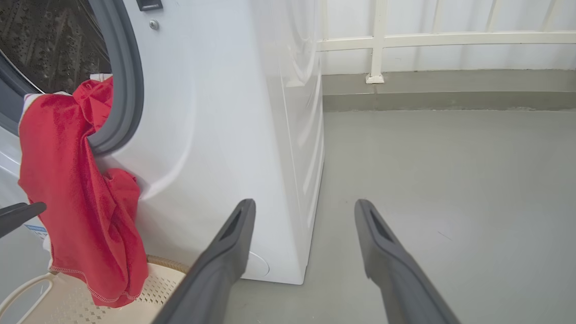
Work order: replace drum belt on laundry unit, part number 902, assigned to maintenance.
**Could you estimate how far the spot at pixel (231, 165) is from the camera?**
11 inches

**What is the depth value of the grey rubber gasket at pixel (124, 85)?**
11 inches

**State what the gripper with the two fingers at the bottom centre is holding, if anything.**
Nothing; it's empty.

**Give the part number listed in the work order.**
The part number listed is 902.

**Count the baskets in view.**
One.

**The spot at pixel (340, 259) is it farther from camera than the spot at pixel (385, 11)? Return a boolean.**
false

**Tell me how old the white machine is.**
Can't tell from the photo.

